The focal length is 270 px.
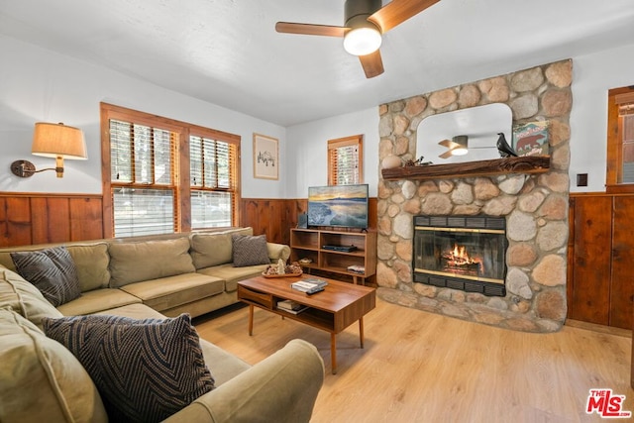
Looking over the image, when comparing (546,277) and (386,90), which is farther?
(386,90)

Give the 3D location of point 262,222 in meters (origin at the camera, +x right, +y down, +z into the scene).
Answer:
(-0.90, 0.18, 4.47)

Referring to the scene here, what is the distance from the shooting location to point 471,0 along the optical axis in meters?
1.83

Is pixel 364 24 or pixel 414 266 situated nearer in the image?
pixel 364 24

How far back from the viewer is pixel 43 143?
2.22 meters

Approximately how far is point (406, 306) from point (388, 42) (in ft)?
8.87

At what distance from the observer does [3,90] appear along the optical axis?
224cm

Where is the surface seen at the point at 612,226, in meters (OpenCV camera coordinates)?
(2.69, 0.14, 2.48)

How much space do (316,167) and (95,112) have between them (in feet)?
9.25

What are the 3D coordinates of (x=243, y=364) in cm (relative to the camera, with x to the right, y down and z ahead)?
(-36, 74, 133)

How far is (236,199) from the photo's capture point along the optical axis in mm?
4105

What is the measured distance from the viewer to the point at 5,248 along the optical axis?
2.18 meters

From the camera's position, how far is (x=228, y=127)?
395 cm

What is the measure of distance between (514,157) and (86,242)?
4.19 metres

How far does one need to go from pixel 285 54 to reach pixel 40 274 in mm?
2559

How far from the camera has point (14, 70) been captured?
2295 millimetres

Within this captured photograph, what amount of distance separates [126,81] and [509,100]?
4.10 m

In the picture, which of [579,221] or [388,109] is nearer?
[579,221]

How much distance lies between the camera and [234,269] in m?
3.11

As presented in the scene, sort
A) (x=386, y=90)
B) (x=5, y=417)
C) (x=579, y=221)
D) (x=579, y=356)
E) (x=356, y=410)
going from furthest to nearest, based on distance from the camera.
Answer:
(x=386, y=90) → (x=579, y=221) → (x=579, y=356) → (x=356, y=410) → (x=5, y=417)

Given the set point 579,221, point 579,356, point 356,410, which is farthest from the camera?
point 579,221

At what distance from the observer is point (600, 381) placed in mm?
1834

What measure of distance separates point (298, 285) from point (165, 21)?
2.28 metres
